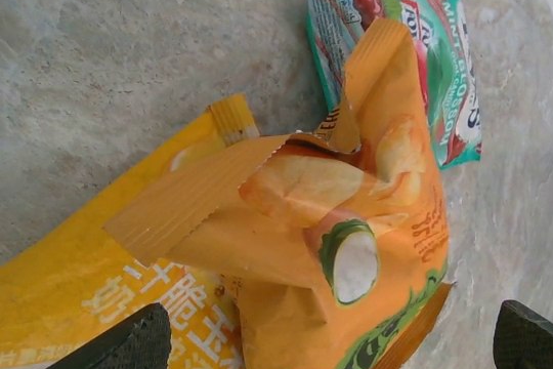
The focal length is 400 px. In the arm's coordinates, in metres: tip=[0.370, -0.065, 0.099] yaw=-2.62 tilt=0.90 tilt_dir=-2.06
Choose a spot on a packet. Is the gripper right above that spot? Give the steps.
Packet: pixel (428, 8)
Spot straight below the gripper: (192, 273)
Offset right in the picture ~ 0.145 m
Offset up in the picture ~ 0.128 m
Picture right, in the arm's axes = (cos(yaw), sin(yaw)) = (cos(-2.62), sin(-2.62)) = (-0.867, -0.498)
Picture up, in the arm's axes = (-sin(yaw), cos(yaw)) = (0.498, -0.867)
Move = offset right * picture right + offset up * picture up = 0.145 * (-0.867, -0.498) + 0.128 * (0.498, -0.867) = (-0.062, -0.183) m
Target = tip + move = (0.370, -0.065) + (-0.062, -0.183) = (0.308, -0.248) m
Distance to move = sqrt((-0.062)**2 + (-0.183)**2) = 0.193 m
Lined up (within 0.02 m)? 0.193 >= 0.02, so no
